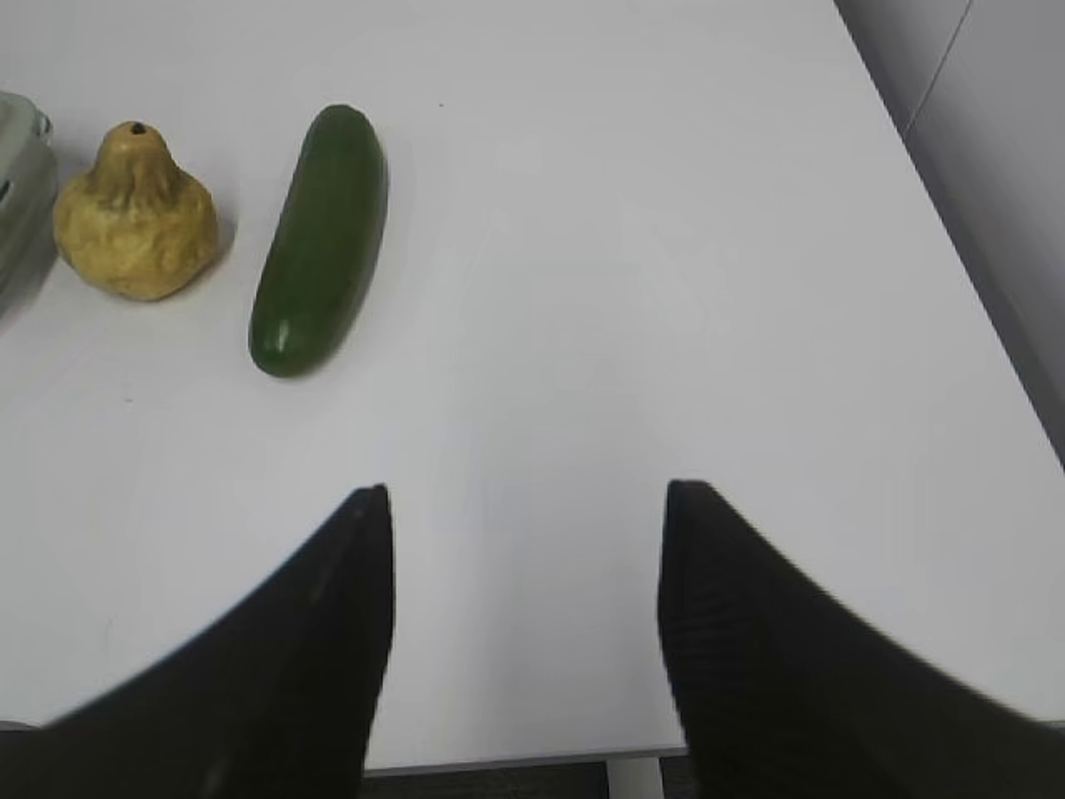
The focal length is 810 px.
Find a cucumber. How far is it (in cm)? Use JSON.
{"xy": [320, 233], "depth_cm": 41.3}
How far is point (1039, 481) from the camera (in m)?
0.38
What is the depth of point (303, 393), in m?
0.40
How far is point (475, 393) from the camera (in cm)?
40.2
